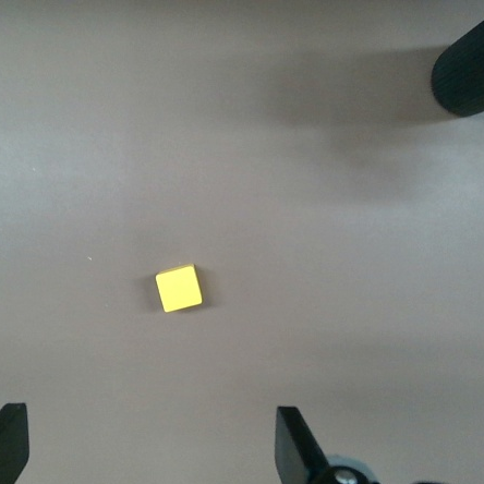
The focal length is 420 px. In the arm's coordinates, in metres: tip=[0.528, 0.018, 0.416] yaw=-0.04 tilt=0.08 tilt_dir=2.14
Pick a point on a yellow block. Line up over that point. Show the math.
Yellow block: pixel (179, 288)
Going straight down, the gripper lands at: (186, 296)
Error right in the picture ≈ -0.009 m
Error up in the picture ≈ 0.011 m
Picture right, in the arm's axes = (cos(yaw), sin(yaw)) = (cos(-0.04), sin(-0.04)) = (0.999, -0.040)
Picture up, in the arm's axes = (-sin(yaw), cos(yaw)) = (0.040, 0.999)
Move = error right × picture right + error up × picture up = -0.009 × (0.999, -0.040) + 0.011 × (0.040, 0.999) = (-0.009, 0.011) m
New position = tip + move = (0.528, 0.018) + (-0.009, 0.011) = (0.519, 0.029) m
Distance to move = √((-0.009)² + 0.011²) = 0.014 m
Lined up before moving (within 0.02 m)? 0.014 < 0.02, so yes
